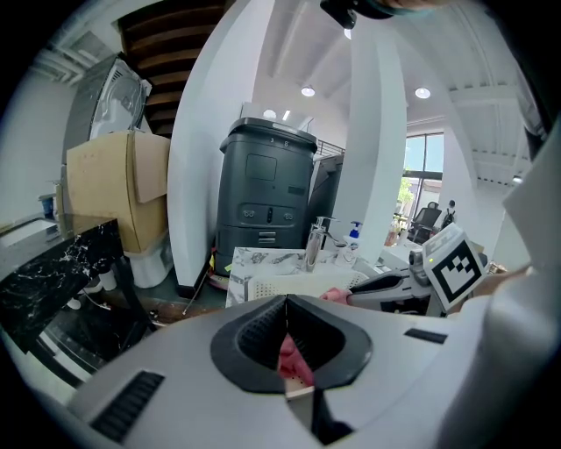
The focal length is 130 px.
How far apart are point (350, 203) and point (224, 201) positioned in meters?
0.640

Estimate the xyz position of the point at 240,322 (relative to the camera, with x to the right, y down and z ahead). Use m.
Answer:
(-0.024, 0.053, 0.063)

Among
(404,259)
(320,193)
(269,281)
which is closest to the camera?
(269,281)

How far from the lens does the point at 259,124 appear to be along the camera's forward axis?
0.529 m

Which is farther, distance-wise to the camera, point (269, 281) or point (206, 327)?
point (269, 281)

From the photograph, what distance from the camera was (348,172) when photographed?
60.5cm

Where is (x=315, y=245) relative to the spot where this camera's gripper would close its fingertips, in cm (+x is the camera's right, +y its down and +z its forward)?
(8.3, -0.4, 25.8)

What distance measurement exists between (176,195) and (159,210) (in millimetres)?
105

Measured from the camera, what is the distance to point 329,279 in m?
0.373

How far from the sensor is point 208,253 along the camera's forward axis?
0.928 metres

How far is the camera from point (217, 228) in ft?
2.393

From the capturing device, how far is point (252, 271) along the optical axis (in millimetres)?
354

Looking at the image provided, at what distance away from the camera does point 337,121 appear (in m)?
4.278

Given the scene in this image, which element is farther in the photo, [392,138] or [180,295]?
[180,295]

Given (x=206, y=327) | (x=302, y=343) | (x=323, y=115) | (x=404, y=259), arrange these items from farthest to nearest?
1. (x=323, y=115)
2. (x=404, y=259)
3. (x=302, y=343)
4. (x=206, y=327)

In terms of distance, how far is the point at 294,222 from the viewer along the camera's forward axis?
0.803m

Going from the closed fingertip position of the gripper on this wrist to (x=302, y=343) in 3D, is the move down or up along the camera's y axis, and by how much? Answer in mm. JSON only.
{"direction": "down", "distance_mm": 33}

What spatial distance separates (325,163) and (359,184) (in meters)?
0.556

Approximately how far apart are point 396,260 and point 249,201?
2.638 feet

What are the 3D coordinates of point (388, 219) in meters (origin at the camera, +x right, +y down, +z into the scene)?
(0.507, -0.039, 0.536)

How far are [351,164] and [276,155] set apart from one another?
387mm

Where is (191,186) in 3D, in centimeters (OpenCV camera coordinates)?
(-45.1, -20.5, 56.4)

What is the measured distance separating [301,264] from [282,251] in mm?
73

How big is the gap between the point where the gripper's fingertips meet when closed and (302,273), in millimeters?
290

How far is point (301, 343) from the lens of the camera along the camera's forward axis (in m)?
0.082

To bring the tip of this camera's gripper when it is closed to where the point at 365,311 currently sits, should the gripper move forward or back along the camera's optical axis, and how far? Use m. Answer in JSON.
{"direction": "back", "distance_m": 0.045}
